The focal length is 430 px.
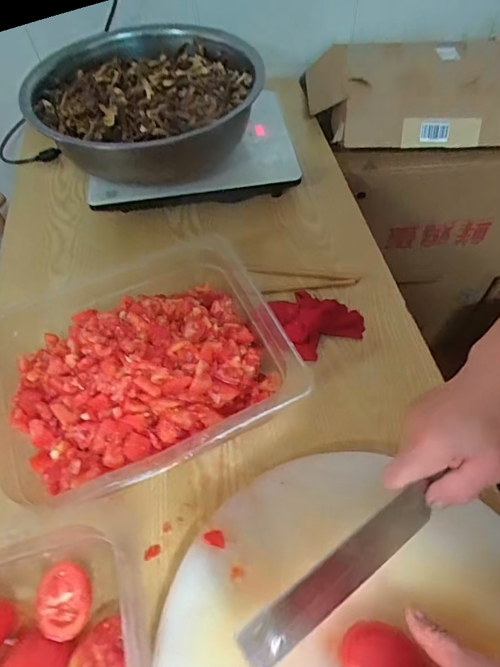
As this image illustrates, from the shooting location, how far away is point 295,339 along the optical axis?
0.546 metres

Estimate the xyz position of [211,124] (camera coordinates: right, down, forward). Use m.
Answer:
(-0.055, -0.299, 0.618)

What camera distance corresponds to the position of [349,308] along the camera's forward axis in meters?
0.608

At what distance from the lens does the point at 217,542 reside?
0.423m

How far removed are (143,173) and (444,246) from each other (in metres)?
0.731

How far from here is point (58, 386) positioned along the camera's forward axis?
478 mm

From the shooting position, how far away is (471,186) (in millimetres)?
872

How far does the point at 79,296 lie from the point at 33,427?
0.237 m

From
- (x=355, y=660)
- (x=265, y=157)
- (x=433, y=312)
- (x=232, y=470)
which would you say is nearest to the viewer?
(x=355, y=660)

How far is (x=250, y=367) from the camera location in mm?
500

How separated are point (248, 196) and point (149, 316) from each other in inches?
12.25

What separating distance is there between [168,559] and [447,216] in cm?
86.5

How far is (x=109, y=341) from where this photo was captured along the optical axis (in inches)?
19.07

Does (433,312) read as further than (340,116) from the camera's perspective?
Yes

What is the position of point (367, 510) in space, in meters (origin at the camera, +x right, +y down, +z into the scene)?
(0.122, 0.183, 0.445)

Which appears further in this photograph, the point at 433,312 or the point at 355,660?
the point at 433,312

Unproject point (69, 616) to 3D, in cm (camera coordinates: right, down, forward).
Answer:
(-16.2, 25.4, 38.7)

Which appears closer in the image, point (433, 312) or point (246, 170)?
point (246, 170)

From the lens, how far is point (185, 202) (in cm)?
69.8

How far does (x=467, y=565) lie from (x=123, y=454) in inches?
13.83

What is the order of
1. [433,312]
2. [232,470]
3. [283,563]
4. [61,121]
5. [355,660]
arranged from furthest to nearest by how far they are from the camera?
[433,312], [61,121], [232,470], [283,563], [355,660]

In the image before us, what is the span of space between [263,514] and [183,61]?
2.415ft

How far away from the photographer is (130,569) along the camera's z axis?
43.1 cm
